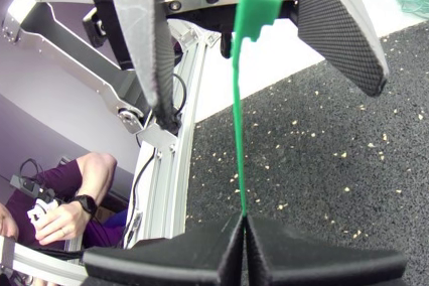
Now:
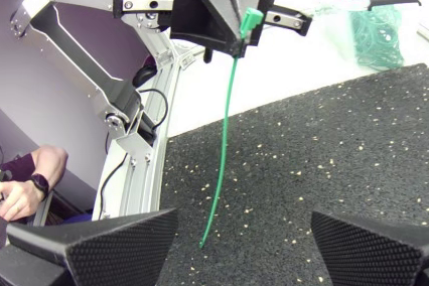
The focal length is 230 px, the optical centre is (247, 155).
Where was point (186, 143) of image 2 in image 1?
[214, 127]
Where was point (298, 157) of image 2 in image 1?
[342, 134]
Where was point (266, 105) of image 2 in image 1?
[300, 72]
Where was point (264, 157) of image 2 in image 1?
[300, 136]
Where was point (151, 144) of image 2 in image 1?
[176, 133]
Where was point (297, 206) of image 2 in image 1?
[342, 200]
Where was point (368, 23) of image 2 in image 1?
out of view
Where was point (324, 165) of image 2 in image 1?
[376, 143]
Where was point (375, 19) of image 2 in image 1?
out of view
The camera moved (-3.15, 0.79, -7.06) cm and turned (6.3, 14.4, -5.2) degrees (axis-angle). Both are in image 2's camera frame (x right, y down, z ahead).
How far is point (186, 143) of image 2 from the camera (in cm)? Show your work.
In image 1: (214, 127)
Lens distortion: small
Corrected for the turn = (214, 127) rotated by (-6.3, -14.4, 5.2) degrees = (154, 146)
Parallax in x = 154 − 186 = -32 px
Pixels from centre = 154 − 247 = -93 px
Depth = (focal length × move right − pixels from centre × move ahead) ÷ parallax = (230 × (-3.15) − (-93) × (-7.06)) ÷ (-32) = (-724.5 − 656.58) ÷ (-32) = -1381.08 ÷ (-32) = 43.2 cm
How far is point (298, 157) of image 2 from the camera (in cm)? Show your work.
In image 1: (342, 134)
Lens distortion: too large to triangulate
Depth ≈ 33.7 cm
